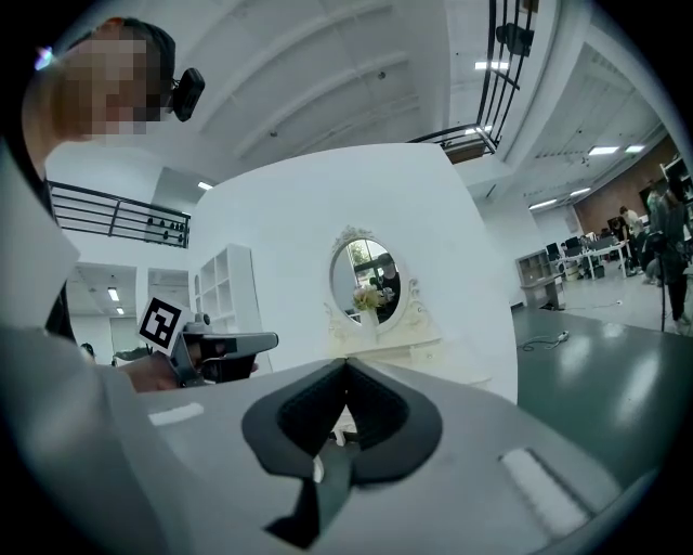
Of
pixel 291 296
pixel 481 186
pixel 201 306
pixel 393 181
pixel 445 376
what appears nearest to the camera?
pixel 445 376

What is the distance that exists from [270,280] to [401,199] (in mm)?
1231

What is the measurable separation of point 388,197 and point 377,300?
0.688 meters

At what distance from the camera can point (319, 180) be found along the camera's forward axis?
4.111 ft

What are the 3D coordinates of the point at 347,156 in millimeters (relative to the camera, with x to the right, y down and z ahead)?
(2, -996, 1179)

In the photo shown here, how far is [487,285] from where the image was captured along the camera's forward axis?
2.538 ft

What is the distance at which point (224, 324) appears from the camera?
4.594 ft

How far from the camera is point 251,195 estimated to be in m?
1.605

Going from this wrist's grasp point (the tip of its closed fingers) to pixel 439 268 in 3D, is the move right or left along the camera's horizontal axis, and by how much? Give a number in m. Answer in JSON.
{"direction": "right", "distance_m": 0.549}

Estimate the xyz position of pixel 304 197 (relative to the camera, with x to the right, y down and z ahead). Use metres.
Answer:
(-0.359, -0.675, 1.297)

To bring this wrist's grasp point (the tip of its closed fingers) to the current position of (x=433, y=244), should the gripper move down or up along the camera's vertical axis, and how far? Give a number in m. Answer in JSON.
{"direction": "up", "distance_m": 0.247}

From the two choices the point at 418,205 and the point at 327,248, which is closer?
the point at 418,205

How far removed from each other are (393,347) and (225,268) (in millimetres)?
1605

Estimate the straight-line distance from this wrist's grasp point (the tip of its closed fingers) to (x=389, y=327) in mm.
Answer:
913

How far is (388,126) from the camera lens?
365.4 centimetres

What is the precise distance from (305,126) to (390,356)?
546.3 cm

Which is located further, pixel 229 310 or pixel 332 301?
pixel 229 310

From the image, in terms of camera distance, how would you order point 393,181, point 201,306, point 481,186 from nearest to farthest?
1. point 393,181
2. point 201,306
3. point 481,186

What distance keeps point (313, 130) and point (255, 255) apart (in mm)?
4490

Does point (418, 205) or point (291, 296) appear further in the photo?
point (291, 296)

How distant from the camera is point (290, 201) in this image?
135.6 centimetres

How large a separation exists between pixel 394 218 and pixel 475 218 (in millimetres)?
516

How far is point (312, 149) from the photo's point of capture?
4.144 m

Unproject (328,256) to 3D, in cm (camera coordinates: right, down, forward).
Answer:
(-12.5, -14.0, 111.6)

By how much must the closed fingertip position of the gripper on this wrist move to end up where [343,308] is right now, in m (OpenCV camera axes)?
(-0.013, 0.162, 0.985)

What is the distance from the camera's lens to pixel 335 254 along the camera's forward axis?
1106 millimetres

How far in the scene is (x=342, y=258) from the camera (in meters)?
1.131
